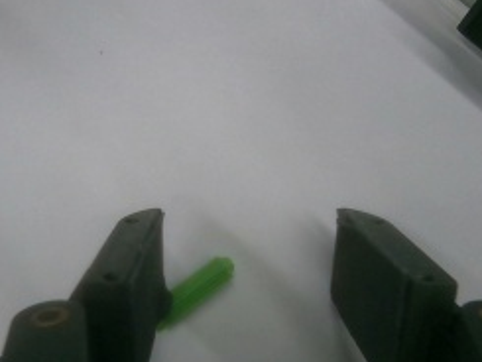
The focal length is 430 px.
Input: I'm curious how long the small green plastic peg near 201,282 is. (in cm) Round it.
Output: I'd put the small green plastic peg near 201,282 at 2 centimetres.
Input: Estimate the camera's range to the small green plastic peg near 201,282. (in cm) Round it.
Output: 11 centimetres or so.
